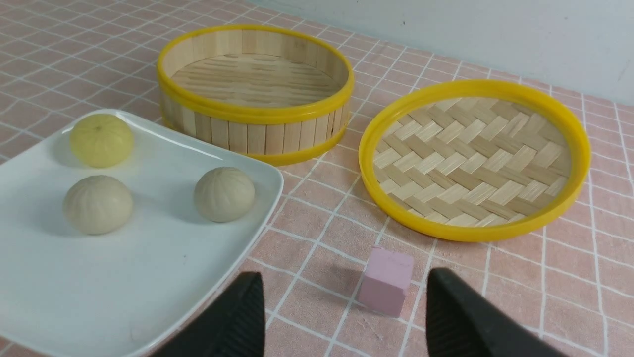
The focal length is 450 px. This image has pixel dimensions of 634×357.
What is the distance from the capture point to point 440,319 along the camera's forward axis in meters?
0.105

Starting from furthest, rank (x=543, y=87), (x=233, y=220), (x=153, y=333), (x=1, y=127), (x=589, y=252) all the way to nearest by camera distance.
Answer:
1. (x=543, y=87)
2. (x=1, y=127)
3. (x=589, y=252)
4. (x=233, y=220)
5. (x=153, y=333)

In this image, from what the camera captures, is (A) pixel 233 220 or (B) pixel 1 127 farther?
(B) pixel 1 127

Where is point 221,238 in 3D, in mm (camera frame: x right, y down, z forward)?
(-90, 45, 385)

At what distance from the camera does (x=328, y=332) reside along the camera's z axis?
33.1 centimetres

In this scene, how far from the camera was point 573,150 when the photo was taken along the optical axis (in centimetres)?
44.1

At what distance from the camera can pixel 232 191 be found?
1.264 feet

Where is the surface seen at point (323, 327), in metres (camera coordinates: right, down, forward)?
(-0.002, 0.105, 0.334)

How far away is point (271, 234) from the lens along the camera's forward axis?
15.78 inches

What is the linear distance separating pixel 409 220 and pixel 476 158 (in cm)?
12.3

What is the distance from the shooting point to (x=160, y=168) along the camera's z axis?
44.7cm

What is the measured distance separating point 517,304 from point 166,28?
0.653m

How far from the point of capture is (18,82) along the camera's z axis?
555 millimetres

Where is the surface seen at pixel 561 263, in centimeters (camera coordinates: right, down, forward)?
(21.5, 7.0, 41.3)

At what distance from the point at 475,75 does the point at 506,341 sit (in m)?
0.698

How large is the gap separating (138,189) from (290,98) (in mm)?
210

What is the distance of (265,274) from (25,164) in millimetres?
254

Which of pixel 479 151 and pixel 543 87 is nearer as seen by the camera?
pixel 479 151

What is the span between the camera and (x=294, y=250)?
0.389 meters

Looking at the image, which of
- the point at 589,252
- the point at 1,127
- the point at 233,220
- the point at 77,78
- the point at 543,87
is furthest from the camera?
the point at 543,87

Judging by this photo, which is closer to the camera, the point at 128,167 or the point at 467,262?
the point at 467,262

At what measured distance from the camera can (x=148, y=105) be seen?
544mm

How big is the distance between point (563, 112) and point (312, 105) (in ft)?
0.847
